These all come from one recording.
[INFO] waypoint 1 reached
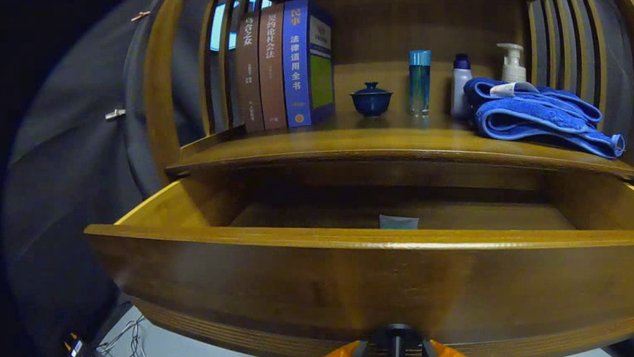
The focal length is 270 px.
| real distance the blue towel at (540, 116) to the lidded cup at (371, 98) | 27.4 cm |
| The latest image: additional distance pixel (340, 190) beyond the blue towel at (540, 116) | 19.0 cm |
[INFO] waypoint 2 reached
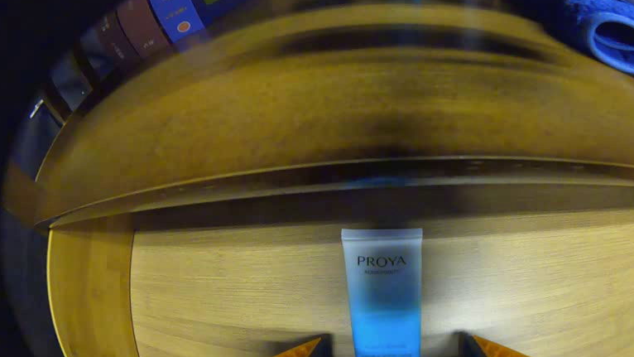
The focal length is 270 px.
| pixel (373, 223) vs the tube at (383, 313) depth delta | 4.9 cm |
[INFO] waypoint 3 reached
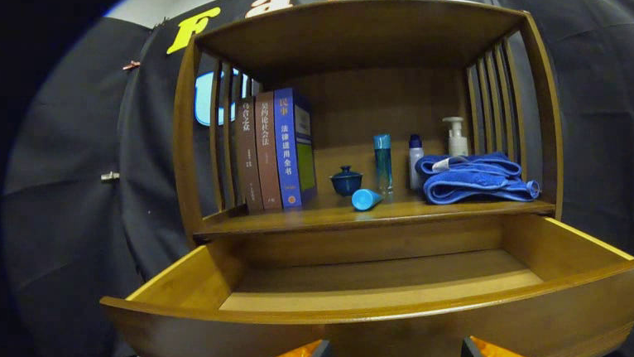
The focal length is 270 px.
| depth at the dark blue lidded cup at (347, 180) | 57.1 cm |
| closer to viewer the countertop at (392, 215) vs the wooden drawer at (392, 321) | the wooden drawer |
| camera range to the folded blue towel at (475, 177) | 34.0 cm |
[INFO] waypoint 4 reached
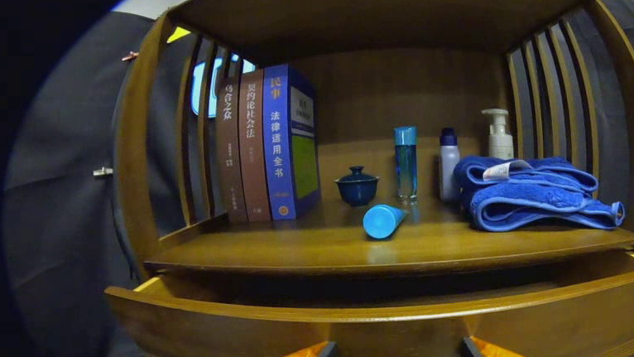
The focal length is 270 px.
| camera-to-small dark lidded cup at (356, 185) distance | 42.3 cm |
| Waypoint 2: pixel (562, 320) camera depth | 9.2 cm |
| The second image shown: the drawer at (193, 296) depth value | 18.2 cm |
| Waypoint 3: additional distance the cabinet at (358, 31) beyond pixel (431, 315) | 33.5 cm |
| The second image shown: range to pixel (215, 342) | 16.2 cm |
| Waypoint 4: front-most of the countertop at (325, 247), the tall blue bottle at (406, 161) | the countertop |
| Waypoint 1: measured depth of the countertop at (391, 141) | 24.8 cm |
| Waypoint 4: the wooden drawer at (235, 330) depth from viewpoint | 13.3 cm |
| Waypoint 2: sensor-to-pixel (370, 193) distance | 16.8 cm |
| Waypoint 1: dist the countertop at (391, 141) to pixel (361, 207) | 12.5 cm |
